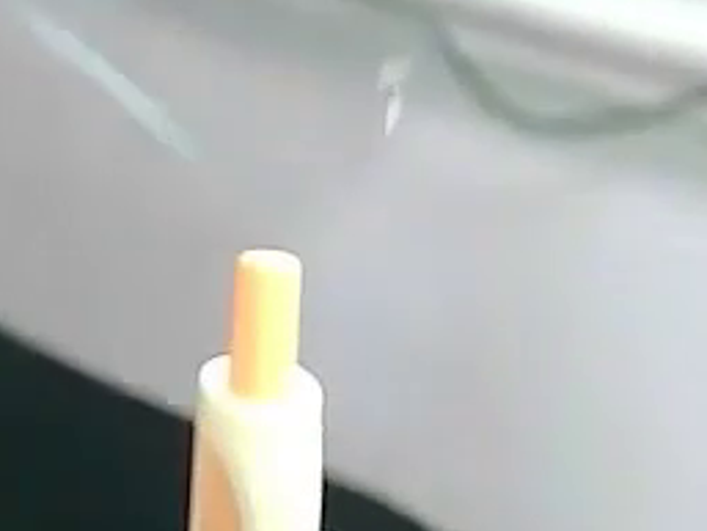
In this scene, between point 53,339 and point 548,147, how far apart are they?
0.331 metres

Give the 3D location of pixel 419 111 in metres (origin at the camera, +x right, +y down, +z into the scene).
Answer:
(0.024, -0.057, 0.467)

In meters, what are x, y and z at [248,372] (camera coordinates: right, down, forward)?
(-0.010, 0.010, 0.117)

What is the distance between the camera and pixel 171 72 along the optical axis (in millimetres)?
529

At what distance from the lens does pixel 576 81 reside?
16.22 inches

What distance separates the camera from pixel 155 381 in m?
0.631

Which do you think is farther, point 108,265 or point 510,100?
point 108,265

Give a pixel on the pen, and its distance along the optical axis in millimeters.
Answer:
(251, 496), 116 millimeters

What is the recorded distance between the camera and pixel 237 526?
117mm

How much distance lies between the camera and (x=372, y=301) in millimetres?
523

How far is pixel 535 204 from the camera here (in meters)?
0.456

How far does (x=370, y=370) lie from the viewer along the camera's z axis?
54.2 centimetres

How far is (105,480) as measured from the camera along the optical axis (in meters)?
0.599

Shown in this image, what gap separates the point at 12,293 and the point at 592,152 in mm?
361

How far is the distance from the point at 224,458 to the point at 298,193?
0.406 metres

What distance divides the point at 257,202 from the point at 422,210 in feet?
0.276
